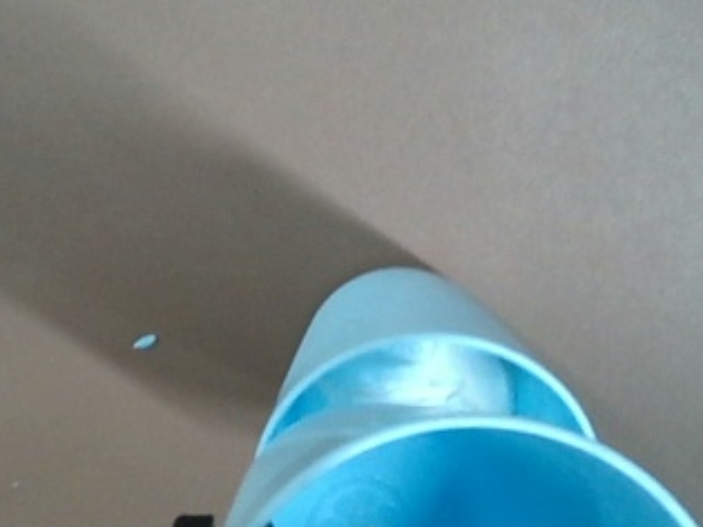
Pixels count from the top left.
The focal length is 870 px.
Can you tell how far the spot at pixel (30, 106) is from the camera?
241 mm
I want to know how far the spot at pixel (30, 106) is from the spot at pixel (233, 141).
59 mm
How far does the camera sit from the spot at pixel (233, 141)?
246 mm
how far away is the spot at pixel (547, 240) from the camera in this shot
258 mm
What depth would a depth sensor at the camera report for the spot at pixel (494, 14)?
239 mm
Give me the range from the camera to the spot at pixel (286, 286).
259 mm
